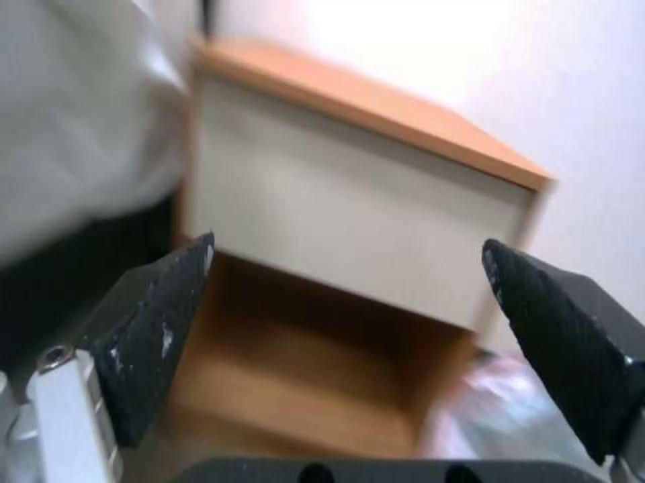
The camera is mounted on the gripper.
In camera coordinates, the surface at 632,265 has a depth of 739mm.
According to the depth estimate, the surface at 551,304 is 89mm from the camera.
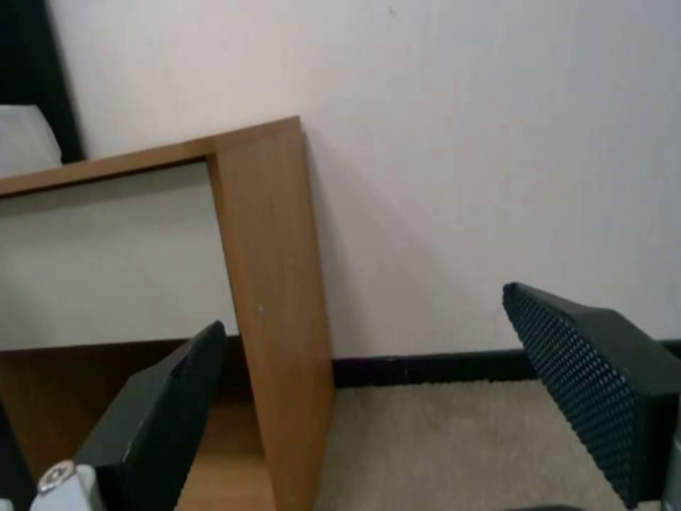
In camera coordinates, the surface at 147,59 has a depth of 663mm.
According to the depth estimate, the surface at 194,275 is 375mm from the camera.
